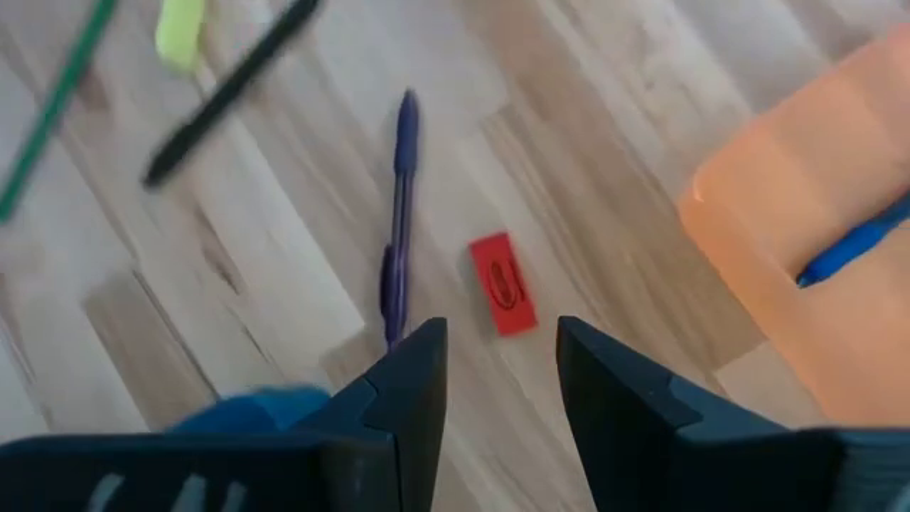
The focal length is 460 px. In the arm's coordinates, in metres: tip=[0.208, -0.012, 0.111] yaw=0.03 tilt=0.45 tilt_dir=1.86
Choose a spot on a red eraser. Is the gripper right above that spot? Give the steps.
Red eraser: at (502, 285)
Where the gripper would land: (515, 312)
Offset right in the picture: about -0.007 m
Offset up in the picture: about 0.013 m
Picture right, in the arm's axes = (cos(yaw), sin(yaw)) = (cos(0.03), sin(0.03)) = (1.000, 0.030)
Picture up, in the arm's axes = (-sin(yaw), cos(yaw)) = (-0.030, 1.000)
Move = offset right * picture right + offset up * picture up = -0.007 * (1.000, 0.030) + 0.013 * (-0.030, 1.000) = (-0.007, 0.013) m
Goal = tip + move = (0.208, -0.012) + (-0.007, 0.013) = (0.201, 0.001) m
Distance to move = sqrt((-0.007)^2 + 0.013^2) = 0.015 m
Lined up (within 0.02 m)? 0.015 < 0.02, so yes
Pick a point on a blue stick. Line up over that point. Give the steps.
Blue stick: at (853, 249)
Where the gripper would land: (515, 312)
Offset right in the picture: about 0.157 m
Offset up in the picture: about 0.029 m
Picture right, in the arm's axes = (cos(yaw), sin(yaw)) = (cos(0.03), sin(0.03)) = (1.000, 0.030)
Picture up, in the arm's axes = (-sin(yaw), cos(yaw)) = (-0.030, 1.000)
Move = offset right * picture right + offset up * picture up = 0.157 * (1.000, 0.030) + 0.029 * (-0.030, 1.000) = (0.156, 0.034) m
Goal = tip + move = (0.208, -0.012) + (0.156, 0.034) = (0.364, 0.022) m
Distance to move = sqrt(0.156^2 + 0.034^2) = 0.160 m
Already lined up (within 0.02 m)? 0.160 >= 0.02, so no
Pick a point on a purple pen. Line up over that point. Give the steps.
Purple pen: at (398, 214)
Where the gripper would land: (515, 312)
Offset right in the picture: about -0.060 m
Offset up in the picture: about 0.050 m
Picture right, in the arm's axes = (cos(yaw), sin(yaw)) = (cos(0.03), sin(0.03)) = (1.000, 0.030)
Picture up, in the arm's axes = (-sin(yaw), cos(yaw)) = (-0.030, 1.000)
Move = offset right * picture right + offset up * picture up = -0.060 * (1.000, 0.030) + 0.050 * (-0.030, 1.000) = (-0.061, 0.048) m
Goal = tip + move = (0.208, -0.012) + (-0.061, 0.048) = (0.147, 0.036) m
Distance to move = sqrt((-0.061)^2 + 0.048^2) = 0.078 m
Already lined up (within 0.02 m)? 0.078 >= 0.02, so no
